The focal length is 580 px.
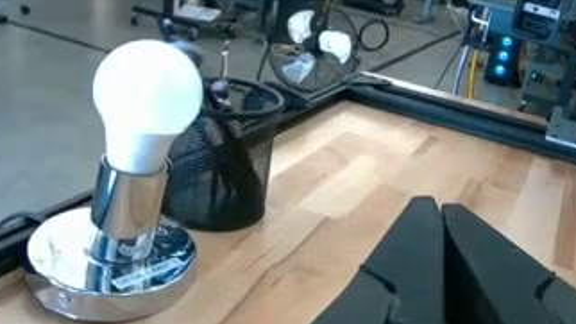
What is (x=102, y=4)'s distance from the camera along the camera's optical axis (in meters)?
3.459

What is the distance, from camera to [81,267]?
332 mm

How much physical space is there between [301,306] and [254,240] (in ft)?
0.210

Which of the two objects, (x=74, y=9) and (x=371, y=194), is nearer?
(x=371, y=194)

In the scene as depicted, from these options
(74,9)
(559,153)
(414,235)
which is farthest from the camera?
(74,9)

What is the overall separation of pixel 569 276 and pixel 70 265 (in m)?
0.303

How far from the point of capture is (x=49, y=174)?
191.9 centimetres

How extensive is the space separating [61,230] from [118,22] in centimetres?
306.1

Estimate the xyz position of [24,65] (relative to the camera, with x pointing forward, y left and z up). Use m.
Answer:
(2.623, 1.083, 0.410)

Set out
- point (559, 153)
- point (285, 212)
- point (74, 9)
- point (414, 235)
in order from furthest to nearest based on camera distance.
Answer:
point (74, 9) → point (559, 153) → point (285, 212) → point (414, 235)

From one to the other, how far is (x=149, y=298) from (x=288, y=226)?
10.7 centimetres

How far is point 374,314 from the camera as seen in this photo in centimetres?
6.5

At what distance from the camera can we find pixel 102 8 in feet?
11.135

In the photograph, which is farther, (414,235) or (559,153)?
(559,153)

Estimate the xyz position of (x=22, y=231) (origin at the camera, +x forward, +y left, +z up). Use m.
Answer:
(0.360, 0.146, -0.038)

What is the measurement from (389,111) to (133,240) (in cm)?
31.6

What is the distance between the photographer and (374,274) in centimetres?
7.5

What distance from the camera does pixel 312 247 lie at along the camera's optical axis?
1.235 feet

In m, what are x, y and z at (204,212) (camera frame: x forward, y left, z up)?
(0.385, 0.050, -0.031)

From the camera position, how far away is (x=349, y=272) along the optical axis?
35.8cm

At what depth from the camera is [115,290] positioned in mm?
318

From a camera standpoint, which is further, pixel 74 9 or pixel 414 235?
pixel 74 9
